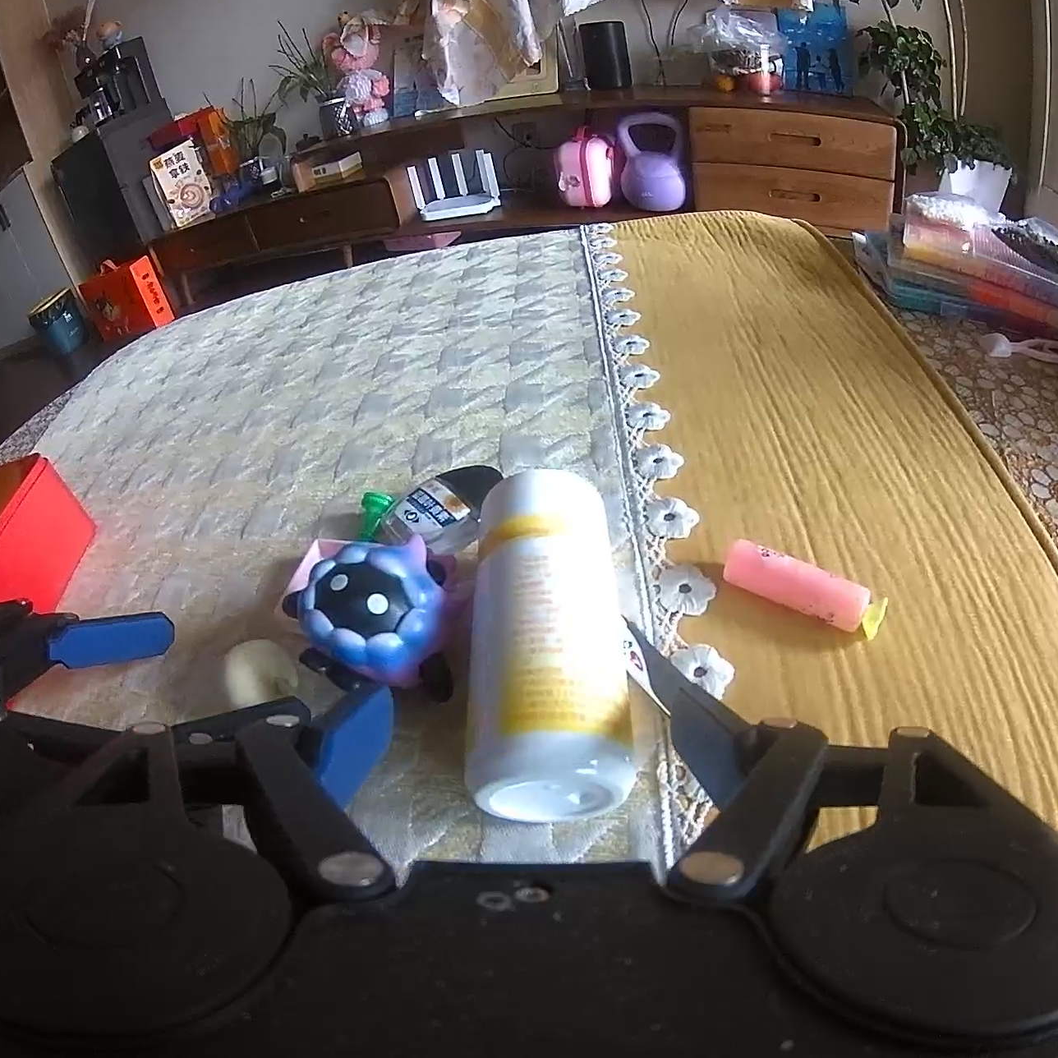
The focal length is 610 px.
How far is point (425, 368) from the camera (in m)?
0.354
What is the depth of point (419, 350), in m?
0.370
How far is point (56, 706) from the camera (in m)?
0.224
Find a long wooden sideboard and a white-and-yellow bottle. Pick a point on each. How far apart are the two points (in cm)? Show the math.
Long wooden sideboard: pixel (711, 167), depth ≈ 121.2 cm
White-and-yellow bottle: pixel (547, 640), depth ≈ 16.0 cm
Difference in the image plane ≈ 102.8 cm
Depth difference = 121.2 - 16.0 = 105.2 cm
Total distance = √(difference in the image plane² + depth difference²) = √(102.8² + 105.2²) = 147.1 cm
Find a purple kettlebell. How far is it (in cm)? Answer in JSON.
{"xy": [651, 163], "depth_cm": 126.9}
